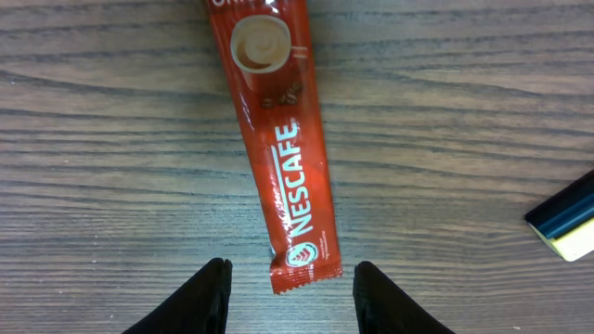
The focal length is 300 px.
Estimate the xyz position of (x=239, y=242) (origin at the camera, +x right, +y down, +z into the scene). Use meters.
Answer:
(-0.025, 0.035, 0.136)

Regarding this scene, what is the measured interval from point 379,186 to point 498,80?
0.192 feet

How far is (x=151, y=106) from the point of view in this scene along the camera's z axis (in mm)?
107

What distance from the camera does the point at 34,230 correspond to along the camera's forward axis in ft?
0.421

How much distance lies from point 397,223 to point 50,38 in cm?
14.7

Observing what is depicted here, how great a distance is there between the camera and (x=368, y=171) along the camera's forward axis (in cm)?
12.3

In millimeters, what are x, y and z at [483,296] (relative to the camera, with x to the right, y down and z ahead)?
(101, 70, 159)

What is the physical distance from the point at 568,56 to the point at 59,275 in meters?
0.229

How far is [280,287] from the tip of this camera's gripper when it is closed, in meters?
0.042

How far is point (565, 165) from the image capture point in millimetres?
126

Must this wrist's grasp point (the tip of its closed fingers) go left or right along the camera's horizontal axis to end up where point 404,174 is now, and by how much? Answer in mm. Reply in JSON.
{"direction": "right", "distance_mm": 46}

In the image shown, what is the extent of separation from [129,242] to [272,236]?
0.066 metres

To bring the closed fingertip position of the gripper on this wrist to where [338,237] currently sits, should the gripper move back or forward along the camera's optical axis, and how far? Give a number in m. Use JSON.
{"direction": "forward", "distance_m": 0.042}

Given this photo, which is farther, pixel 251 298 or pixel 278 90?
pixel 251 298

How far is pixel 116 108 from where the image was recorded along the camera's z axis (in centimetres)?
10.7

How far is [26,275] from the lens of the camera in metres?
0.139

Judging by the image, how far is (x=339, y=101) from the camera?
0.110 m

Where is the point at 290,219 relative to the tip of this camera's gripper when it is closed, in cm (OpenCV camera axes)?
(-0.1, -1.4, 2.2)

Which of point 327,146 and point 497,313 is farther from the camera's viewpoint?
point 497,313

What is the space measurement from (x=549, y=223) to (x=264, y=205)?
123 millimetres

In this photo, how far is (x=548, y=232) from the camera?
12.8cm

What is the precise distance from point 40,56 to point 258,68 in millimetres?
73

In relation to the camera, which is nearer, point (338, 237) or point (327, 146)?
point (327, 146)

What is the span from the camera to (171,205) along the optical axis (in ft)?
0.413

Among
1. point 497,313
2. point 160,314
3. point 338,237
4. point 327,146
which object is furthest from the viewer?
point 497,313

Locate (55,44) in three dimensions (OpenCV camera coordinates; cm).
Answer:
(-7.8, -4.0, 9.7)

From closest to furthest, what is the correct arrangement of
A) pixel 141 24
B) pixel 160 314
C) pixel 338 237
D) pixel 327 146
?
pixel 160 314 < pixel 141 24 < pixel 327 146 < pixel 338 237
